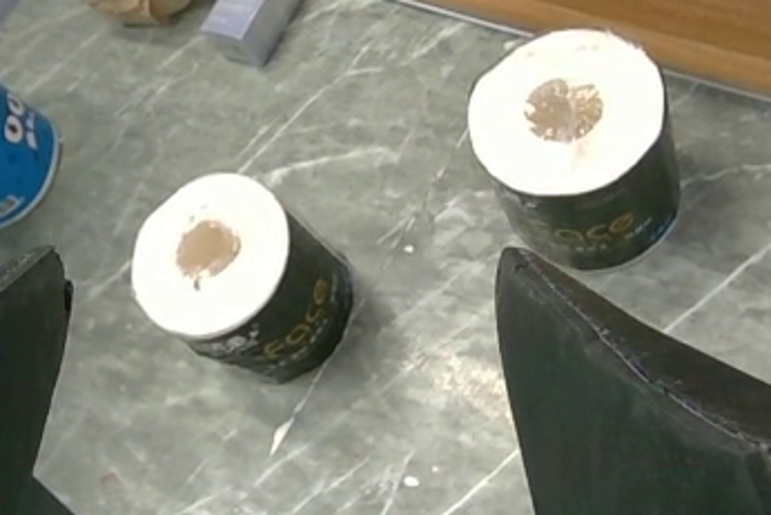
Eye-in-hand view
(1) Say whether the black-wrapped paper towel roll at <571, 132> is left of the gripper. (yes/no)
Solution: No.
(2) From where this photo was taken, how far away is the black-wrapped paper towel roll at <571, 132>? Round it. Spell it out.
Solution: Forty-four centimetres.
